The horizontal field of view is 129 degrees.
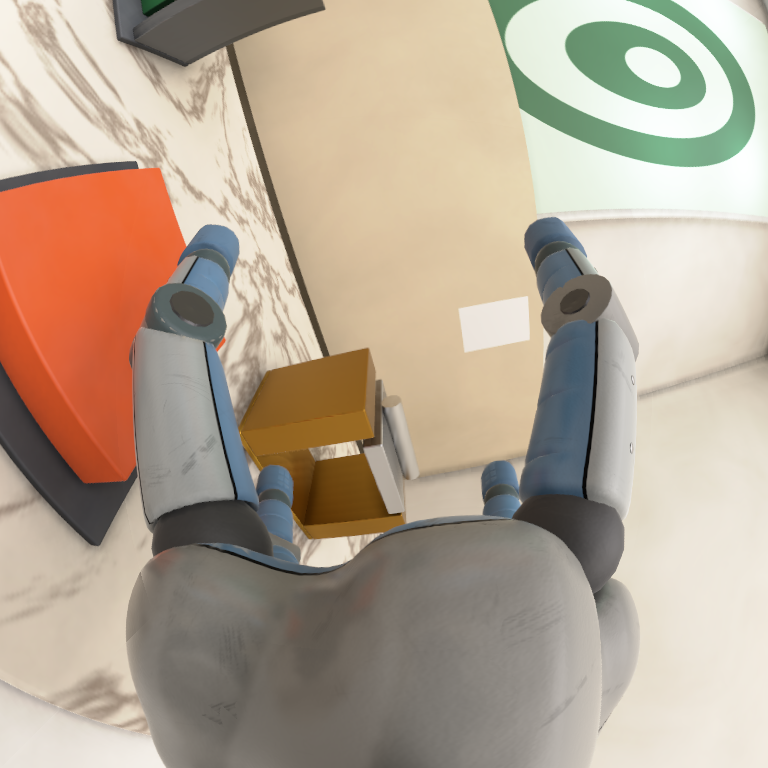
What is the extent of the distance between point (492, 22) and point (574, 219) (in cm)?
48.0

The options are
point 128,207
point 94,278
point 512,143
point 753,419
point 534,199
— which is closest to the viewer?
point 94,278

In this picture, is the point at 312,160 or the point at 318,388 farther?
the point at 312,160

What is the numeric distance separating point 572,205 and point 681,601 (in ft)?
3.047

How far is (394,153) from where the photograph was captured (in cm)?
52.2

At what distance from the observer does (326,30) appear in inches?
14.73

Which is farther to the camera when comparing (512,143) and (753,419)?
(753,419)

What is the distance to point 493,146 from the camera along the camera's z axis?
0.507m

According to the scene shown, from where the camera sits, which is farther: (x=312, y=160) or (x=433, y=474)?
(x=433, y=474)

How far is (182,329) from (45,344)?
0.297 ft

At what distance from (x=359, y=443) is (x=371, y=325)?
0.424m

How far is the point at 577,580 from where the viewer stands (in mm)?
30

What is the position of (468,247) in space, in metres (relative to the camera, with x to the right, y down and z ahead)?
(0.166, -0.269, 0.622)

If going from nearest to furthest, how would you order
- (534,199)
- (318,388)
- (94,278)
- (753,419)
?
(94,278), (318,388), (534,199), (753,419)

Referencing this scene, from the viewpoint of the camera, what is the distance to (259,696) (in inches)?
1.02

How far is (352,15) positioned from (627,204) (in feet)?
2.384

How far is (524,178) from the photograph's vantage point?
1.766 feet

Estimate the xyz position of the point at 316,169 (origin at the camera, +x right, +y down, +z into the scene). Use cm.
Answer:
(-12.5, -39.6, 53.6)

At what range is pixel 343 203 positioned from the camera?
0.575 m

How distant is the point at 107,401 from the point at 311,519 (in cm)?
33.6

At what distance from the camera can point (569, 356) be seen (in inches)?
2.50

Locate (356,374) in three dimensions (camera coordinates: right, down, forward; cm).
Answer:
(-2.8, -1.0, 35.1)

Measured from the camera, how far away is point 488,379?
2.600 ft
